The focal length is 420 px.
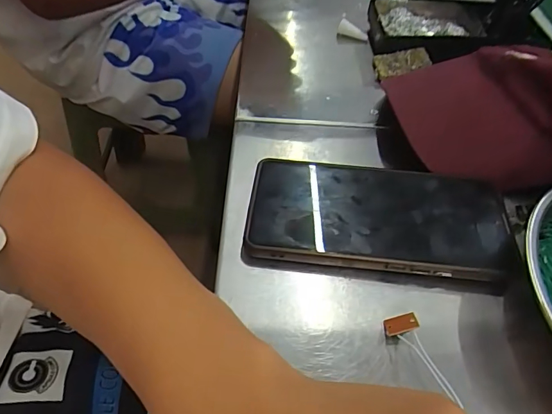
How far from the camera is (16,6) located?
1.971ft

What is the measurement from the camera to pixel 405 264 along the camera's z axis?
0.811 feet

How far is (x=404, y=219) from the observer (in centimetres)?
26.5

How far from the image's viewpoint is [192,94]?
2.282 ft

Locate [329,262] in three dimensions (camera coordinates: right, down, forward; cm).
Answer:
(3.2, 3.3, 25.2)

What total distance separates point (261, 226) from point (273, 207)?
16mm

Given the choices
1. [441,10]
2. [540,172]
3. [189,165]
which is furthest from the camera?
[189,165]

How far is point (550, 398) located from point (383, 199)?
0.486ft

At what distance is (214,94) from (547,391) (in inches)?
23.30

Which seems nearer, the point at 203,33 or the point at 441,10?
the point at 441,10

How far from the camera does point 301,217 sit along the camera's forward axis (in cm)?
26.4

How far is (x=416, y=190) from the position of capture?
280 mm

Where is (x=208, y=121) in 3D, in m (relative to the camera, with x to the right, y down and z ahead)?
(-0.115, -0.146, 0.719)

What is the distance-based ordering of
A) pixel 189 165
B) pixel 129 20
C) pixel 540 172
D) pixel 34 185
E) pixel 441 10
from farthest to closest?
pixel 189 165, pixel 129 20, pixel 441 10, pixel 540 172, pixel 34 185

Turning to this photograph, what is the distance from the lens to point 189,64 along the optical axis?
2.193 feet

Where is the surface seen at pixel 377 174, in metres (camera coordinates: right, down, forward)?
(0.070, -0.022, 0.293)

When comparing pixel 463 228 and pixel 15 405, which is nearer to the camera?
pixel 463 228

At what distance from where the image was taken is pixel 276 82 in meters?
0.627

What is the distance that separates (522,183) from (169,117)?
1.852 feet

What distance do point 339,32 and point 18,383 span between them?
0.415 metres

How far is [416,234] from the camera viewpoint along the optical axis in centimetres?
25.9

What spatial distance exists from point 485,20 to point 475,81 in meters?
0.169

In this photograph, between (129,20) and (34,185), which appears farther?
(129,20)
